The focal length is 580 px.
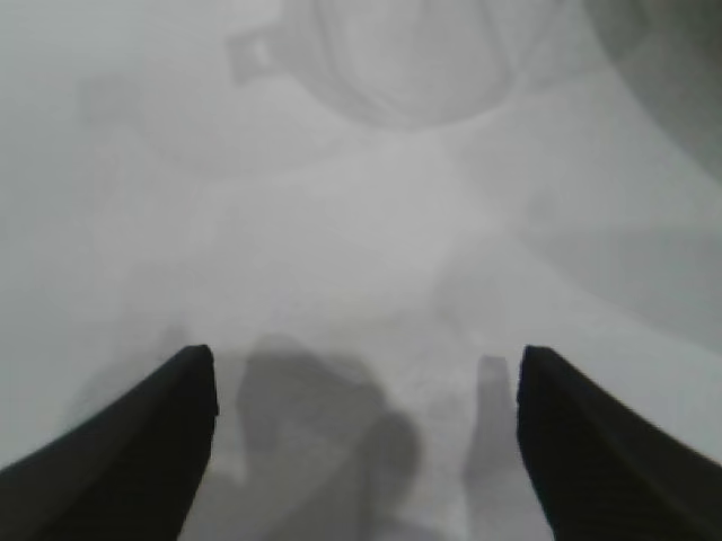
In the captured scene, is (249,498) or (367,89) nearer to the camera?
(249,498)

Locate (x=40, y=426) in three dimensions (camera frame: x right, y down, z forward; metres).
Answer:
(-0.086, 0.045, 0.153)

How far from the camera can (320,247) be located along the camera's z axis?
0.553 ft

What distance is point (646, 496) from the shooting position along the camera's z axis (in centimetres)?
7.2

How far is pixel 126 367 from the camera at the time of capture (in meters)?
0.158

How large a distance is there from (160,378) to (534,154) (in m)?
0.128

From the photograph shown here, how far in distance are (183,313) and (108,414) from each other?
72 millimetres

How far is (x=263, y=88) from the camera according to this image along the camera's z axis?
0.184m

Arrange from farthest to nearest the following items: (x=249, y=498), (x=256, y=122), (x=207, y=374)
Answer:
(x=256, y=122), (x=249, y=498), (x=207, y=374)

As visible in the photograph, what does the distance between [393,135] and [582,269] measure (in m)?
0.069

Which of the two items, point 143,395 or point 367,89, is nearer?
point 143,395

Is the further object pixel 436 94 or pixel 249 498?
pixel 436 94

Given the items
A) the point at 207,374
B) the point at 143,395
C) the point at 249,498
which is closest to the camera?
the point at 143,395

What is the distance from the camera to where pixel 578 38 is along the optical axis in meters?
0.196

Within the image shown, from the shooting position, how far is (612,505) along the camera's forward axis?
8.3cm

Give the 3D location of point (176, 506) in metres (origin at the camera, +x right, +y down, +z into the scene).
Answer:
(-0.034, 0.044, 0.103)

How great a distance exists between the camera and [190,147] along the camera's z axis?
17.6 cm

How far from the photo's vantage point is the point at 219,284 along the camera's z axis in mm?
165

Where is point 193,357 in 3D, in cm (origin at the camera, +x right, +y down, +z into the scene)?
(-3.3, 2.0, 11.1)

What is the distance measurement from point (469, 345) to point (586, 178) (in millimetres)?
63

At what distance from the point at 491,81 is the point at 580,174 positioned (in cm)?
4.2

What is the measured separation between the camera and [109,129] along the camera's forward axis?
6.93 inches

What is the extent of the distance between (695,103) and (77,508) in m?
0.199
